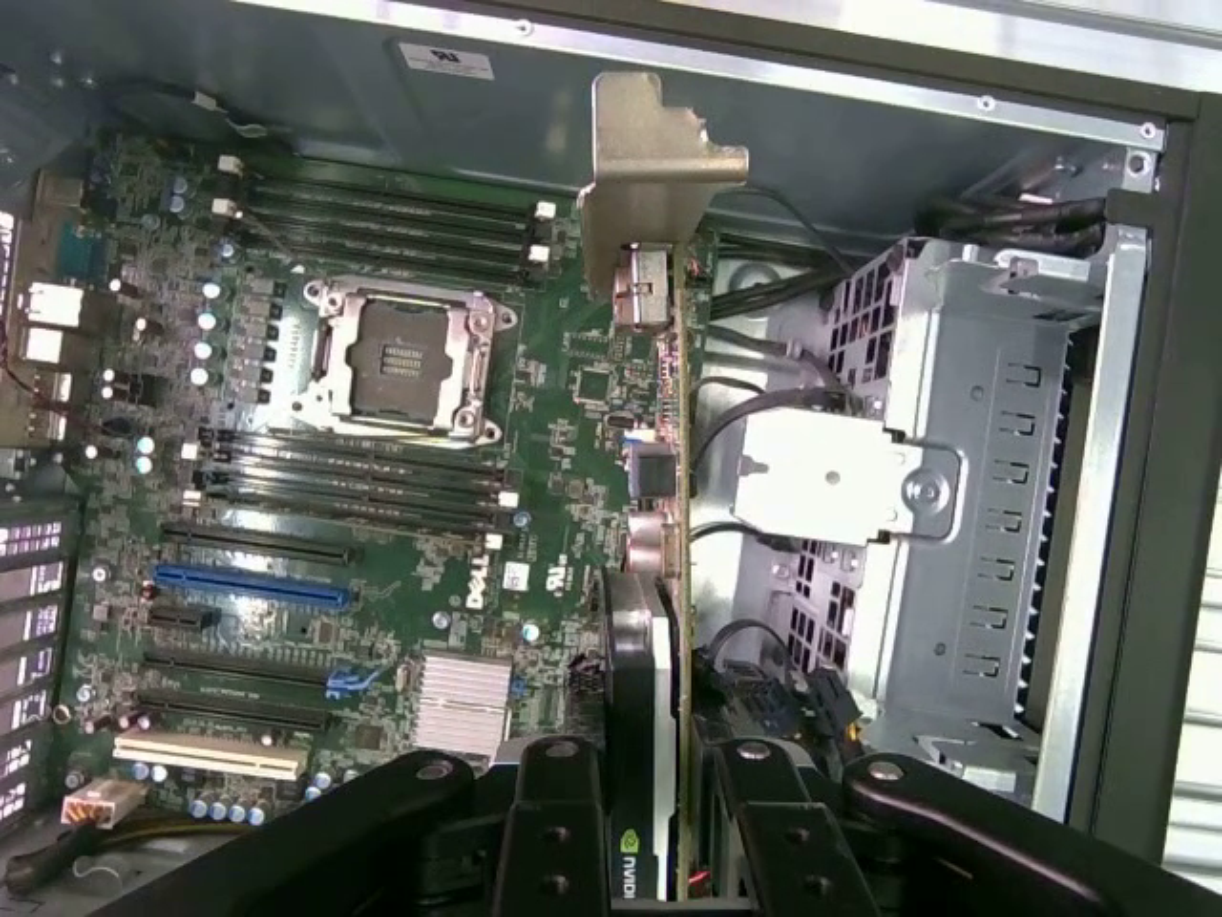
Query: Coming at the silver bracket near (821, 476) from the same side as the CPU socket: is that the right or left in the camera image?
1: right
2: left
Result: 2
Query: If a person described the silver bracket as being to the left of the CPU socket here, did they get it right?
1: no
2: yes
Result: 1
